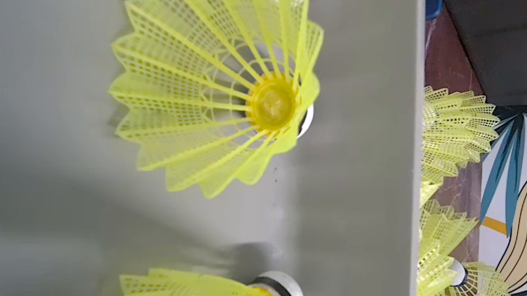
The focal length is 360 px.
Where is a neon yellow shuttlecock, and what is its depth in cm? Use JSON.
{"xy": [217, 87], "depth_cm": 12.1}
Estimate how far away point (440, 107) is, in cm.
23.0
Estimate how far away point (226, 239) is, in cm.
14.6
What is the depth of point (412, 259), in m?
0.144
